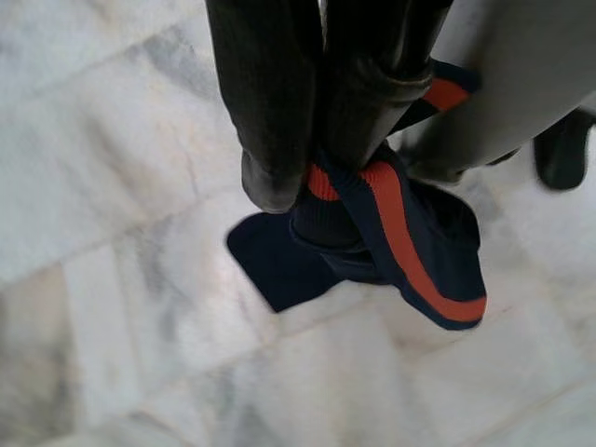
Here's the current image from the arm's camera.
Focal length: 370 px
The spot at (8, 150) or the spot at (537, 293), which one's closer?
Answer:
the spot at (537, 293)
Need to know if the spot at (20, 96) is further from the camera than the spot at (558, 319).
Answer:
yes
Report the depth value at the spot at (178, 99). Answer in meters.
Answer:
0.647 metres
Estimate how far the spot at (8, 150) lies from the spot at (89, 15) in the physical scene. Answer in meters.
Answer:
0.295 metres
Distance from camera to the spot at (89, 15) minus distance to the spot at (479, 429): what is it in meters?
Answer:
0.144 metres
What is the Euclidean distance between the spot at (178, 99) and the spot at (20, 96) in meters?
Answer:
0.321 metres
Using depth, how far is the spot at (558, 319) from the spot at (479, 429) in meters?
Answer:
0.199 metres
